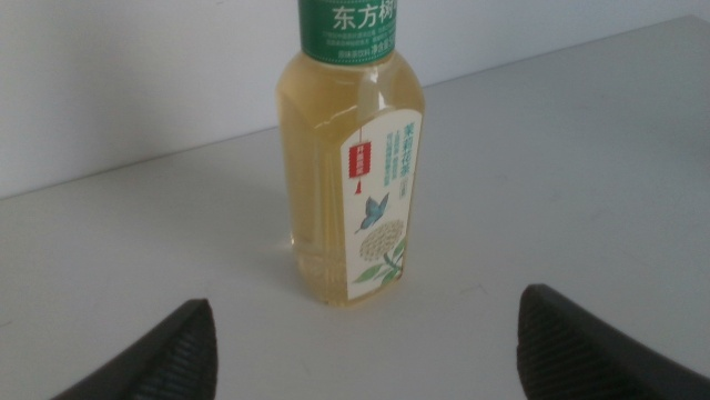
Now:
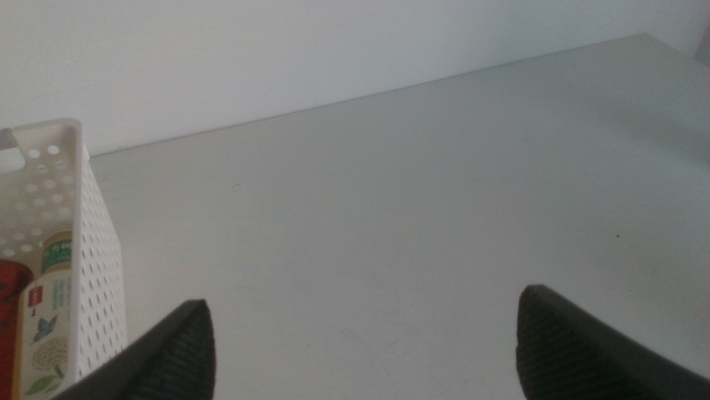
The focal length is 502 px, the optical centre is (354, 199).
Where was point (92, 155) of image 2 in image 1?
out of view
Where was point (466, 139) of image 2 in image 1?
[458, 204]
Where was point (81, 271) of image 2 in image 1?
out of view
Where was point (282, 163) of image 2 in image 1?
[127, 259]
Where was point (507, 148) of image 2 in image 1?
[530, 220]
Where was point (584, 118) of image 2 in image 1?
[643, 164]
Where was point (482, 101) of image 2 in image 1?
[477, 137]
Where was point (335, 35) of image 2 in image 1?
[230, 28]
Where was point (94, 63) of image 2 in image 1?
out of view
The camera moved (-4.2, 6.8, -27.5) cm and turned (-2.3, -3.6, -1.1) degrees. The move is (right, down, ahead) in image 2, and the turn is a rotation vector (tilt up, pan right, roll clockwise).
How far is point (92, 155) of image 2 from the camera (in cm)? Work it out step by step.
Match in image 1: out of view, so can't triangulate
Depth by eye ≈ 63.8 cm
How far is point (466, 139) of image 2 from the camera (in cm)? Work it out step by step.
Match in image 1: (458, 204)
Lens distortion: small
Without the rotation = (458, 204) rotated by (2.3, 3.6, 1.1) degrees = (491, 186)
Parallax in y = 186 - 139 = 47 px
Pixels from centre = 186 - 199 = -13 px
Depth = (focal length * move down - pixels from centre * move ahead) / parallax = (502 * 6.8 - (-13) * (-27.5)) / 47 = (3413.6 - 357.5) / 47 = 3056.1 / 47 = 65.0 cm
